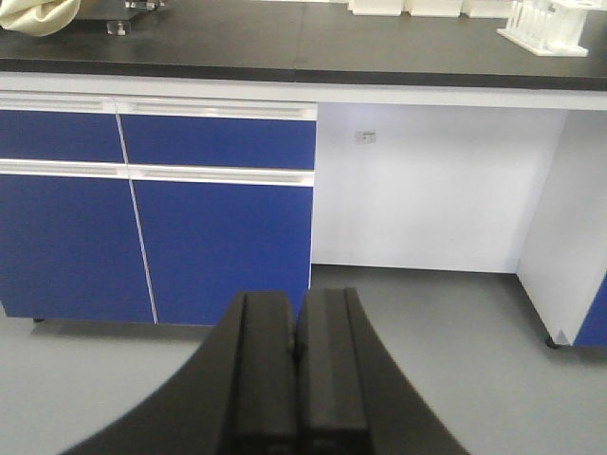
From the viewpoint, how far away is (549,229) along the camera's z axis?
4.211 ft

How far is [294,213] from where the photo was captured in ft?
3.33

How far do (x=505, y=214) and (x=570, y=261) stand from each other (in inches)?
9.62

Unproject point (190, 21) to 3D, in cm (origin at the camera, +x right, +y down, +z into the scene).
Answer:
(-25.4, -45.6, 114.5)

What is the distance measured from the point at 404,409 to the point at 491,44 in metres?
1.08

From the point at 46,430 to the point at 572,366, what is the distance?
1.27 m

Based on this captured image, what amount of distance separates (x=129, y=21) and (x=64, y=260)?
22.18 inches

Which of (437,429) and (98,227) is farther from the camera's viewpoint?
(98,227)

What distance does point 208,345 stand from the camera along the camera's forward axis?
0.09m

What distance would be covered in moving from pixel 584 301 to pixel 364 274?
603 mm

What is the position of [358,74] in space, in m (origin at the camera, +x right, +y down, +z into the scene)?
(0.113, -0.237, 0.831)

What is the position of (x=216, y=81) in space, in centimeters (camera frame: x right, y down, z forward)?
(-14.1, -23.2, 85.5)

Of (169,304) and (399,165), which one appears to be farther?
(399,165)

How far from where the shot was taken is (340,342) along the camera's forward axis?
0.296ft

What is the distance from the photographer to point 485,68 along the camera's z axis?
849 millimetres

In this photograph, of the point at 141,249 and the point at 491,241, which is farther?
the point at 491,241

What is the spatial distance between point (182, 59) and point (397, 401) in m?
0.88

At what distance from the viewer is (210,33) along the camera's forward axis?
1.04 m

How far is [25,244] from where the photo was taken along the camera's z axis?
1.08m

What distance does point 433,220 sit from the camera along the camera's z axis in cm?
140.7

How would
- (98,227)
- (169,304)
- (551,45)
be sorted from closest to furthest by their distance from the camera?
(551,45) → (98,227) → (169,304)

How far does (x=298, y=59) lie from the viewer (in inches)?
34.74

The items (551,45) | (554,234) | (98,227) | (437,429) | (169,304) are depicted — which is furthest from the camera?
(554,234)
